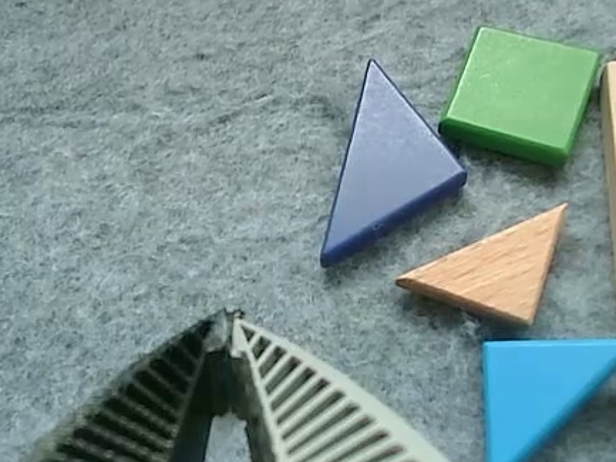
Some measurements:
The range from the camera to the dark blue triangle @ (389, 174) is 0.18 m.
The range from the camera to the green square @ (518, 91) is 0.18 m.
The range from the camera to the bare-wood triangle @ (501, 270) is 0.16 m.
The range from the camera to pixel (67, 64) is 0.22 m.
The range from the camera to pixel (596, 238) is 0.17 m.
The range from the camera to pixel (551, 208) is 0.18 m.
